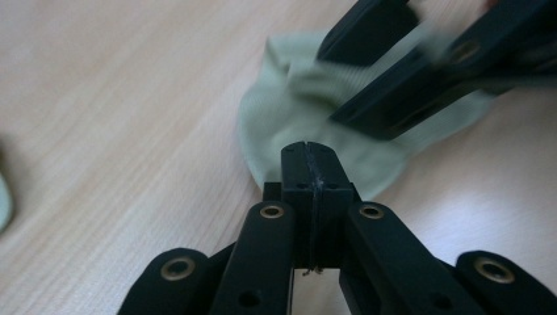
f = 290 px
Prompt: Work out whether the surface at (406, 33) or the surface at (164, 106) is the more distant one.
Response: the surface at (164, 106)

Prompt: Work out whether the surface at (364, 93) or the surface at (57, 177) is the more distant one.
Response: the surface at (57, 177)

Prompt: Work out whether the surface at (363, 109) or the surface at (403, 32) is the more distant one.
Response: the surface at (403, 32)

